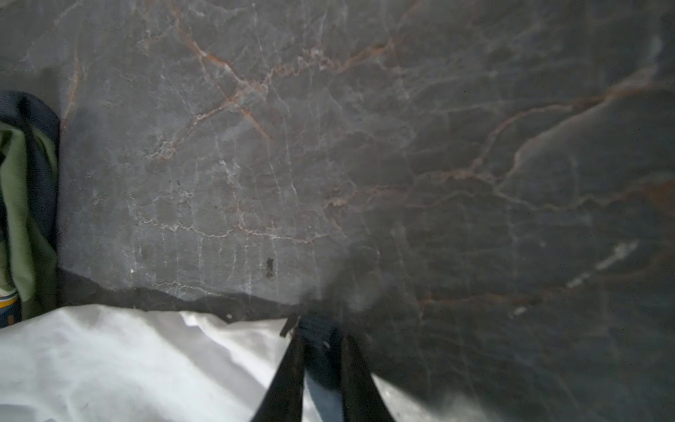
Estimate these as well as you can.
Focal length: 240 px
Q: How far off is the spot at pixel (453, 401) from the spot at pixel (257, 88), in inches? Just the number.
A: 5.4
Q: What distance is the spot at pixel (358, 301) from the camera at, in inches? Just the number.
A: 3.7
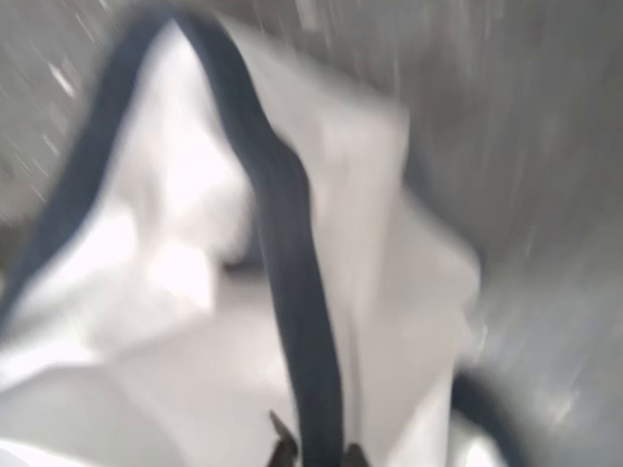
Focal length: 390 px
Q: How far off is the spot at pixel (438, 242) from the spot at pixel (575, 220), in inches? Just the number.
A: 2.0
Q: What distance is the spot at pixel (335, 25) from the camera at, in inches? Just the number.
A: 6.2
